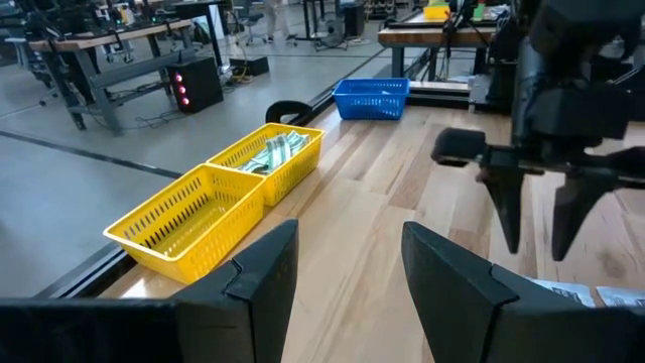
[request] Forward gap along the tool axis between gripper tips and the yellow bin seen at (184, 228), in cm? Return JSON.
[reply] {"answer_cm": 28.0}
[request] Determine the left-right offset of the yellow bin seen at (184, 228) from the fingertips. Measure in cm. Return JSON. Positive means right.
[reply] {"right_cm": -19.2}
